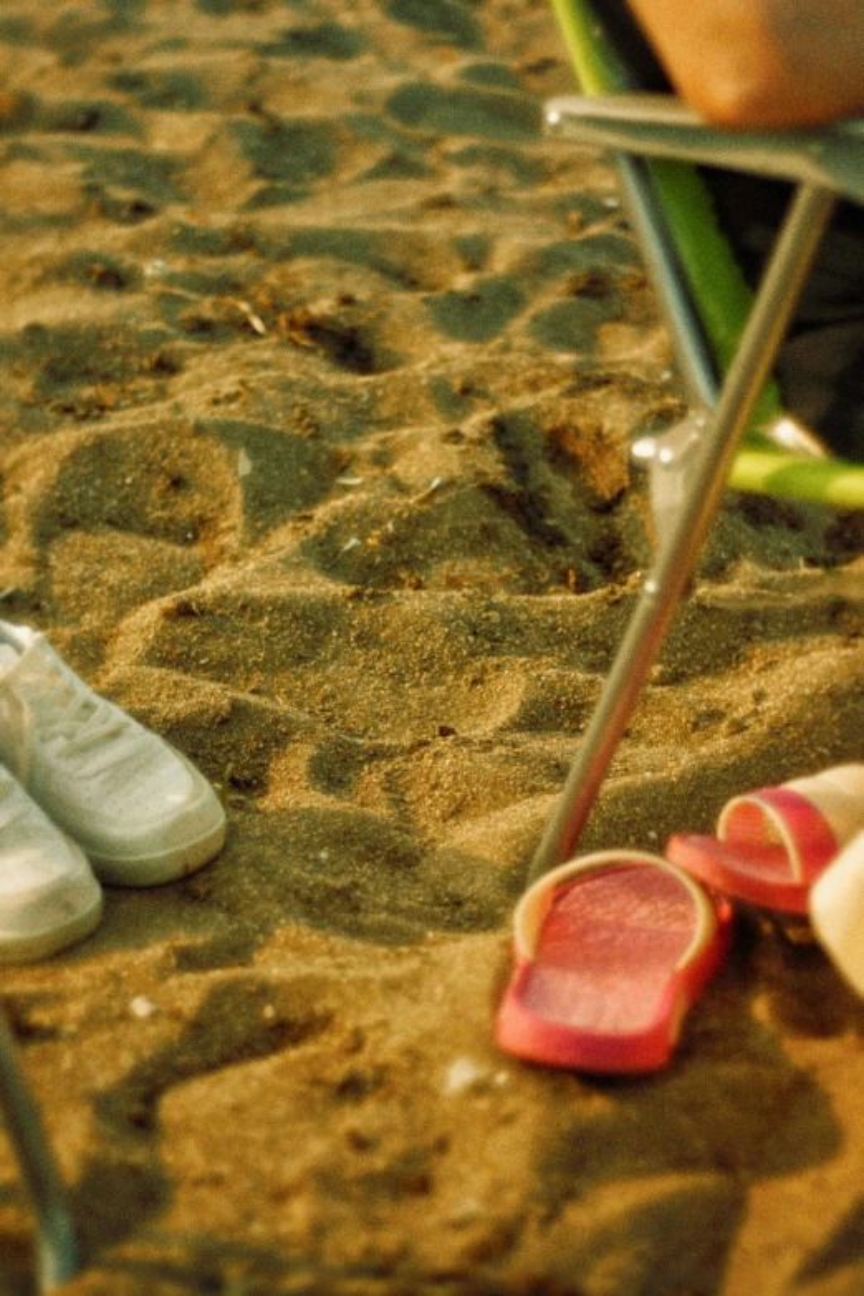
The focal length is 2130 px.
<question>In the actual world, the pink flip flop near (609, 962) is how far from the metal chair leg near (687, 522) (meters)? No need to be exact.</question>
<answer>about 0.3 meters</answer>
